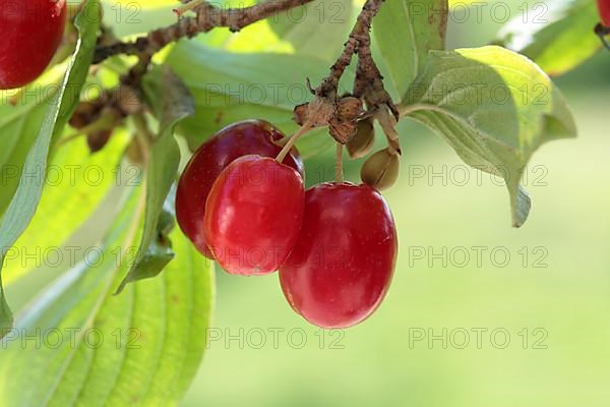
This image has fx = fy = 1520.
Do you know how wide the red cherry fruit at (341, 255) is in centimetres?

Approx. 1.3 cm.

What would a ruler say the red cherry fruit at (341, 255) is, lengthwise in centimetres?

Approx. 1.9 cm.

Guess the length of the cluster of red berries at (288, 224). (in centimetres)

Approx. 3.1 cm.

